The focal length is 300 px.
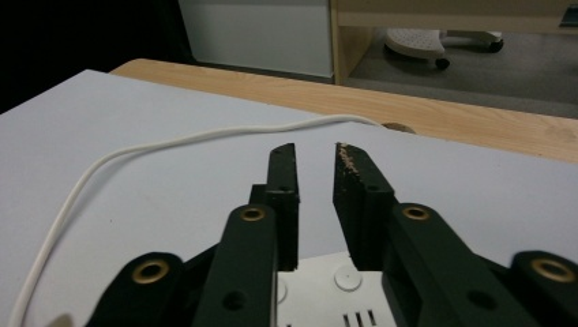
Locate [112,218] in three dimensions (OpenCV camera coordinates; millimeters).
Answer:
(-160, 50, 267)

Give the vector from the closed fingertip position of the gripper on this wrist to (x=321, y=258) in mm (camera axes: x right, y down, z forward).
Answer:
(10, 50, 63)

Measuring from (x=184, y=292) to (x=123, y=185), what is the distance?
277mm

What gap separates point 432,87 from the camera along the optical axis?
1452 mm

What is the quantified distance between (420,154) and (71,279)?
30.8 centimetres

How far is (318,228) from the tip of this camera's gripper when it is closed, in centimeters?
12.6

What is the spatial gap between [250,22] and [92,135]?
122.7cm

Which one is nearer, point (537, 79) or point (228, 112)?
point (228, 112)

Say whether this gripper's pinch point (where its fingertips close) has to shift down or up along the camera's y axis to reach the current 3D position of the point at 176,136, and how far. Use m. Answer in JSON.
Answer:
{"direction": "up", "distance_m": 0.038}

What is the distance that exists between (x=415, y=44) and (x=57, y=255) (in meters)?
1.763

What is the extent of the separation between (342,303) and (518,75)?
1.756 m

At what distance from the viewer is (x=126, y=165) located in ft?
1.054

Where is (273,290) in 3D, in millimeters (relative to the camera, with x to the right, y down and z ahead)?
(-3, 24, 55)

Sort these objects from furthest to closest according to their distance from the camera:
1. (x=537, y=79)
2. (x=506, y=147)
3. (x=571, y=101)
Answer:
(x=537, y=79)
(x=571, y=101)
(x=506, y=147)

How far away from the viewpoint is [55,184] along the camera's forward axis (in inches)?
12.49

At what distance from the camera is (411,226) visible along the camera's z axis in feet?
0.217

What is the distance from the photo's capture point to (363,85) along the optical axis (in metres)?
1.552

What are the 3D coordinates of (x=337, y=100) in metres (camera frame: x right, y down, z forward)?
(0.065, -0.084, 0.395)

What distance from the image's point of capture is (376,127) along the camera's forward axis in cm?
31.0

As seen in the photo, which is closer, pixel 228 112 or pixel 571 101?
pixel 228 112

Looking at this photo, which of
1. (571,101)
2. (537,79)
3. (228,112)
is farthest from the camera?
(537,79)

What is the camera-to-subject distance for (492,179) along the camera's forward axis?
0.241m

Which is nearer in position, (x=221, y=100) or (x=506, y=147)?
(x=506, y=147)

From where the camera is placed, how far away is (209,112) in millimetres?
383

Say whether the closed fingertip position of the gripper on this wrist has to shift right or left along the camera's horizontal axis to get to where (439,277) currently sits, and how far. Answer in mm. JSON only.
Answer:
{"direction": "right", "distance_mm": 18}

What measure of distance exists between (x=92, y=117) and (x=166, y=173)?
21.0 centimetres

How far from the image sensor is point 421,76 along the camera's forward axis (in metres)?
1.537
